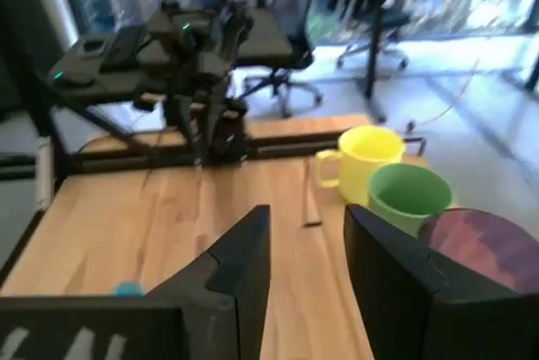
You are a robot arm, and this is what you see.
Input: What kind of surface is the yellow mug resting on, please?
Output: A wooden tabletop
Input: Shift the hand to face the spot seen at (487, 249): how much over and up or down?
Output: 6.1 inches to the right, 4.5 inches down.
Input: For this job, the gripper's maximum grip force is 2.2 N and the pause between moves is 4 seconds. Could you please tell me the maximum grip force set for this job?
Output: 2.2 N
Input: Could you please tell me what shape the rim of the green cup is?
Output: Round
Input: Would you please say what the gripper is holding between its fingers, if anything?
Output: Nothing; it is empty
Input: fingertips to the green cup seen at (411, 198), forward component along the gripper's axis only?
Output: 11.1 inches.
